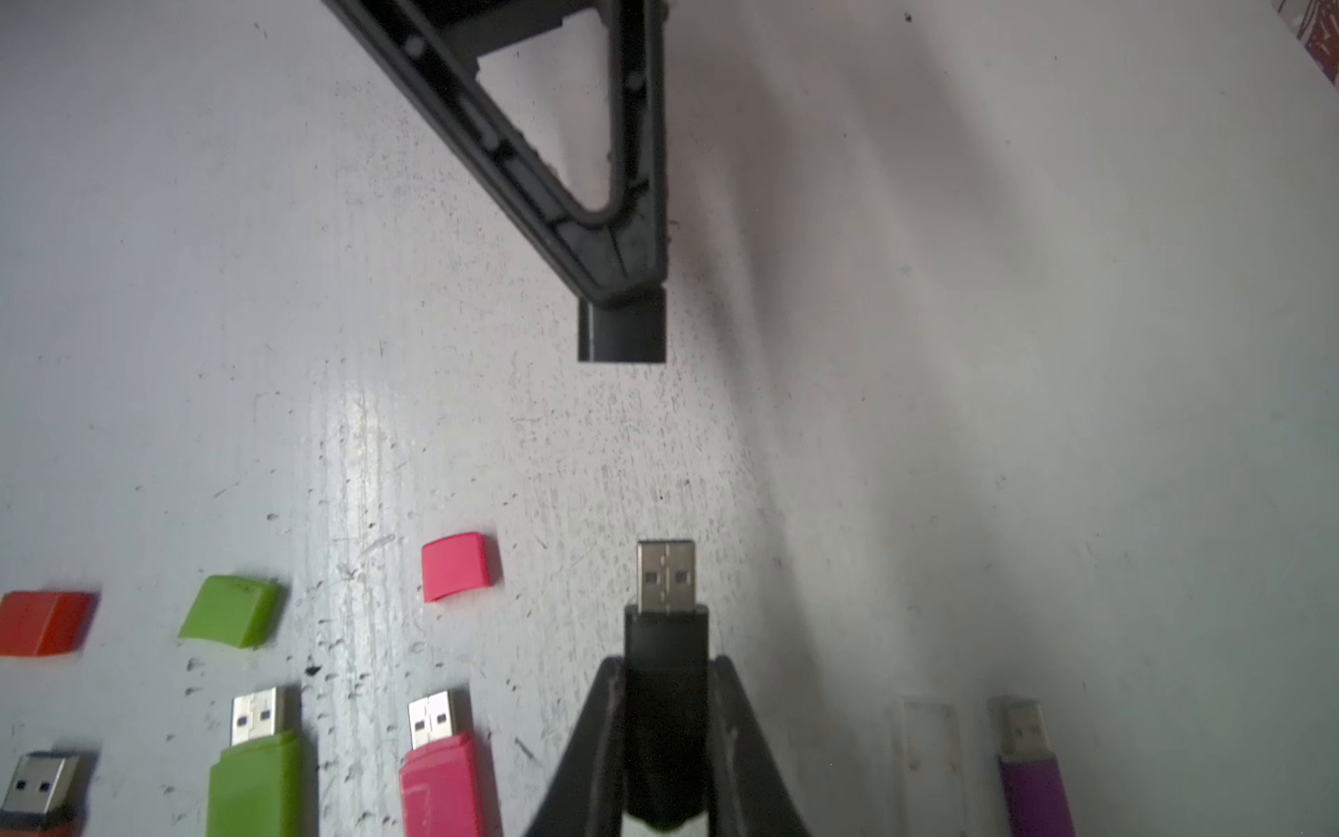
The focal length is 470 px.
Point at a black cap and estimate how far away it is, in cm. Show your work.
Location: (621, 332)
Endpoints: (577, 325), (666, 325)
Size in the image = 666 - 577 = 89 px
Real size ~ 1.6 cm
Depth = focal length * real size / size in the image = 470 * 1.6 / 89 = 8.4 cm
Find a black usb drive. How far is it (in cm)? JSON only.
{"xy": [664, 638], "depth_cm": 9.2}
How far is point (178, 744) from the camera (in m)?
0.13
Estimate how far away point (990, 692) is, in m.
0.16
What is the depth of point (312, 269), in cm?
18.2
